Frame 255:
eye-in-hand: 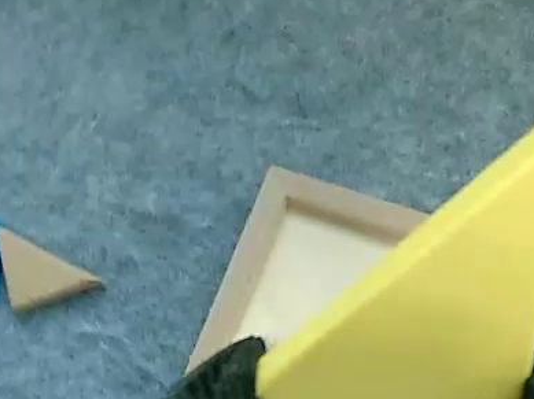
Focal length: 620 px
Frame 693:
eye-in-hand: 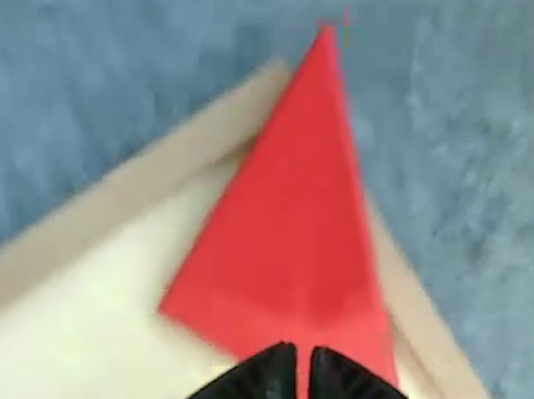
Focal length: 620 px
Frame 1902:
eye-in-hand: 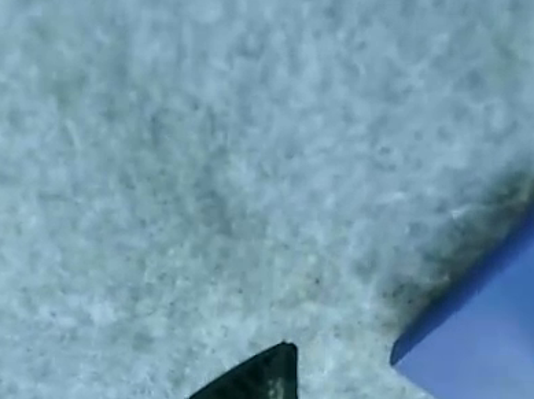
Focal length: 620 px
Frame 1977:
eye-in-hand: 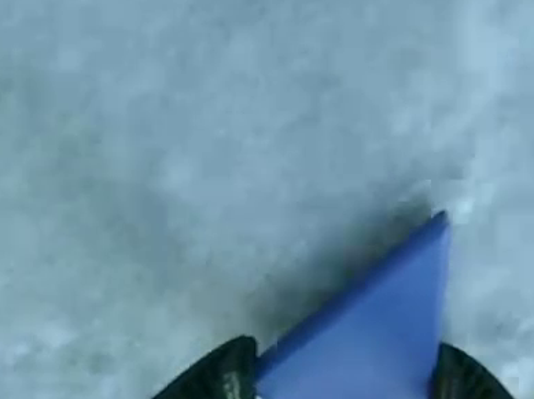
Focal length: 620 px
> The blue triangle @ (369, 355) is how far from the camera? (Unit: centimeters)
10.5 centimeters or so.
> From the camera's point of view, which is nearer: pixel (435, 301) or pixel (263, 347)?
Pixel (435, 301) is nearer the lens.
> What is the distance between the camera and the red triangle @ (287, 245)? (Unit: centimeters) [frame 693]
13.6 centimeters, roughly.
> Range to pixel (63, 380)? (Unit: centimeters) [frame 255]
It's roughly 23.1 centimeters from the lens.
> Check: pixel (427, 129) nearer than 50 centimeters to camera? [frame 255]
Yes
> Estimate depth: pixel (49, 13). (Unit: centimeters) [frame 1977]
Maybe 10.4 centimeters.
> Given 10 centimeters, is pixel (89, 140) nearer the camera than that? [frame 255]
No
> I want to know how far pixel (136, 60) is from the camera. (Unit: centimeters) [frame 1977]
That's 10.4 centimeters.
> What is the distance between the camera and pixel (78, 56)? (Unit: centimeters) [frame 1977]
The camera is 10.6 centimeters from pixel (78, 56).
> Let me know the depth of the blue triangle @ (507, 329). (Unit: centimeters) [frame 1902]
Depth: 10.2 centimeters.
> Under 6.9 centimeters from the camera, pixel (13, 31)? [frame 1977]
No
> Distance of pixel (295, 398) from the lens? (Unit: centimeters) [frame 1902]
11.0 centimeters or so.
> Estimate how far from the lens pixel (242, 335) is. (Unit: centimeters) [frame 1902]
I'd estimate 13.0 centimeters.
